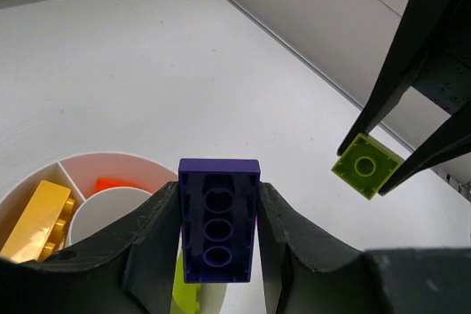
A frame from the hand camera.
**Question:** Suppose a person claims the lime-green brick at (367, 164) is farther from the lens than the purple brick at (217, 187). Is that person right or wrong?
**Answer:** Right.

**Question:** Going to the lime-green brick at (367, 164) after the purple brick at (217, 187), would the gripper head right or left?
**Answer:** Right.

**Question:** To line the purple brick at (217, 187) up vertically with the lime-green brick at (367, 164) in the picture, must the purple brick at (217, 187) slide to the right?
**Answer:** Yes.

